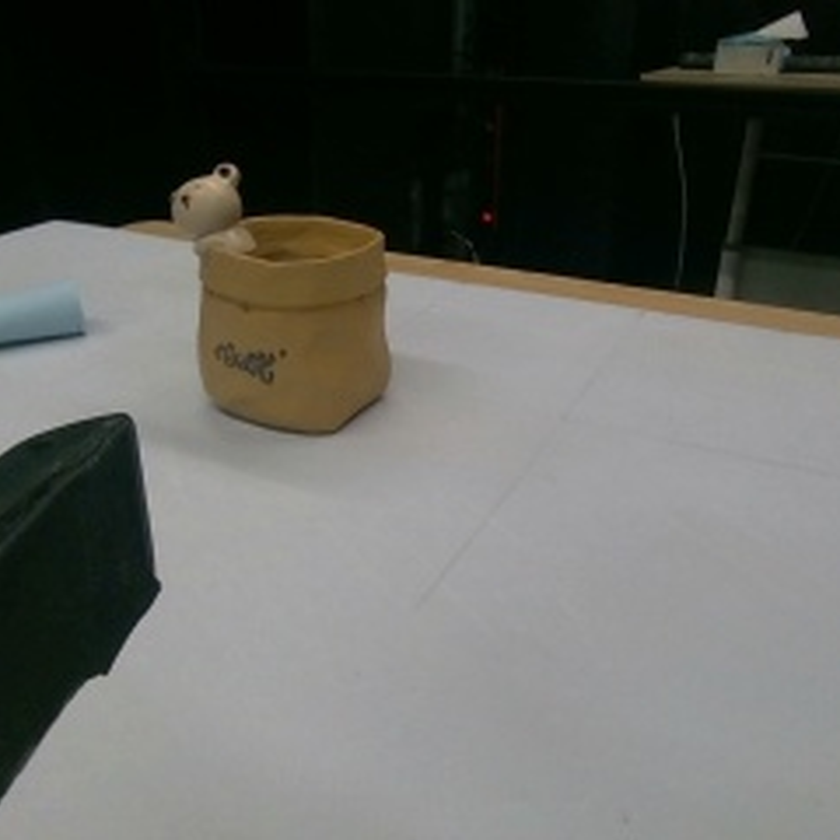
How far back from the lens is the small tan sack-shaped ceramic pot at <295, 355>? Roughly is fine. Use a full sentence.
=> In camera coordinates, the small tan sack-shaped ceramic pot at <295, 355> has a depth of 30 cm.
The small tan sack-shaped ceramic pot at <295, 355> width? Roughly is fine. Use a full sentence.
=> Width-wise, the small tan sack-shaped ceramic pot at <295, 355> comes in at 8 cm.
